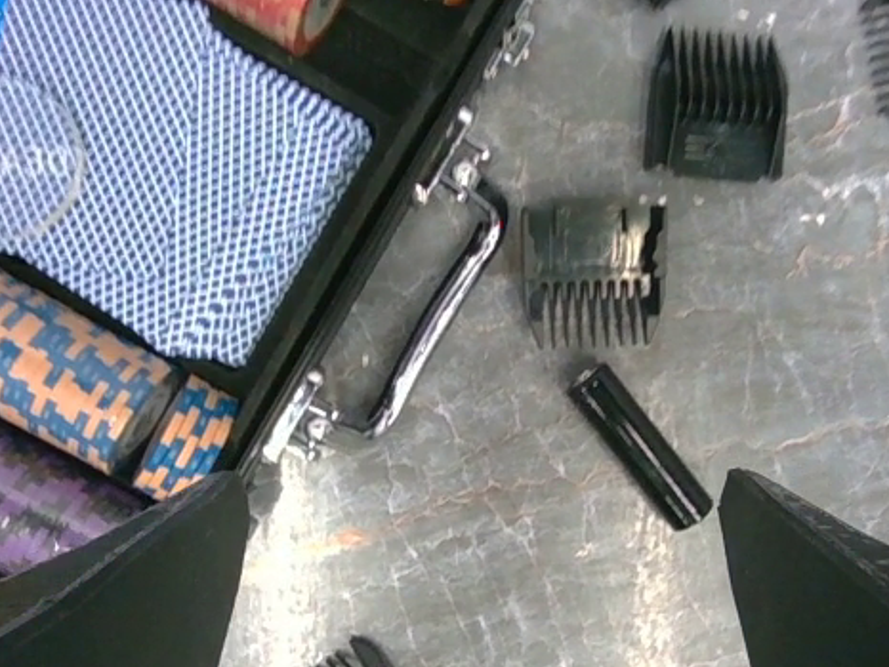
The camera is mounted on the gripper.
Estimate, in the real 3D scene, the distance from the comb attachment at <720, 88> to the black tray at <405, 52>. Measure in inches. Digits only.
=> 4.3
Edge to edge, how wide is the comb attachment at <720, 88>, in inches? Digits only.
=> 1.9
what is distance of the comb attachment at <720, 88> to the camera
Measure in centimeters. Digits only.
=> 28.9
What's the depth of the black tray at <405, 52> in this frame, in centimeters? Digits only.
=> 27.6
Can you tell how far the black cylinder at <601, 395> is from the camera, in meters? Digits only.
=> 0.292
